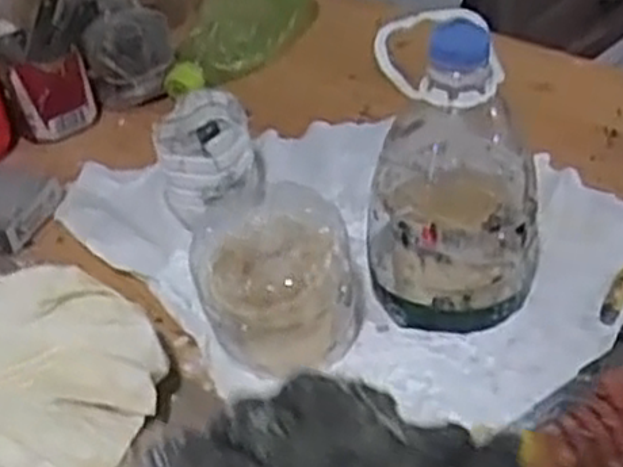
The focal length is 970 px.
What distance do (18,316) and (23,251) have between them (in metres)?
0.150

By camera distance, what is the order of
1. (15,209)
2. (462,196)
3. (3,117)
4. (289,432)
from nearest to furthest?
(289,432), (462,196), (15,209), (3,117)

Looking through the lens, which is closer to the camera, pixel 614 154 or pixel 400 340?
pixel 400 340

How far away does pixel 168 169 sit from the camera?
0.642 meters

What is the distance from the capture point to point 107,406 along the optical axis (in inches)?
19.62

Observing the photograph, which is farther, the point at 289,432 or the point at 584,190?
the point at 584,190

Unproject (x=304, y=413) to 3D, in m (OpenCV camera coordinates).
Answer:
(-0.003, 0.064, 0.340)

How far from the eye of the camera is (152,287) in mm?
623

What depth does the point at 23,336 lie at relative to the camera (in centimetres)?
53.9

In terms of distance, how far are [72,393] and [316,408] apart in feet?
0.653

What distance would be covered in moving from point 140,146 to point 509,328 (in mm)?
359

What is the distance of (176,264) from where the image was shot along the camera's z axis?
2.106 feet

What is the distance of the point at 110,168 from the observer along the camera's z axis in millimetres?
750

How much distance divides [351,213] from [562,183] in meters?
0.145

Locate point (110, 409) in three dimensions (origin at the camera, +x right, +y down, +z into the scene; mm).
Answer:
(-104, 91, 498)

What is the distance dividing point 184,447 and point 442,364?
9.32 inches

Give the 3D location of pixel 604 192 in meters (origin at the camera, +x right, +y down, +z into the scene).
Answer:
(0.197, -0.027, 0.656)

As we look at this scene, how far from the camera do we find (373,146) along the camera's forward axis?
737mm

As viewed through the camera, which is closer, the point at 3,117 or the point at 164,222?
the point at 164,222

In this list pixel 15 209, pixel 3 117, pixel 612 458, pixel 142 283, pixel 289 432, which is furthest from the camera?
pixel 3 117

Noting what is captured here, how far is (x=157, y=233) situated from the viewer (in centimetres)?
67.7

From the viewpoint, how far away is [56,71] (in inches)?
30.16

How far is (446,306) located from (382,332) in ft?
0.141
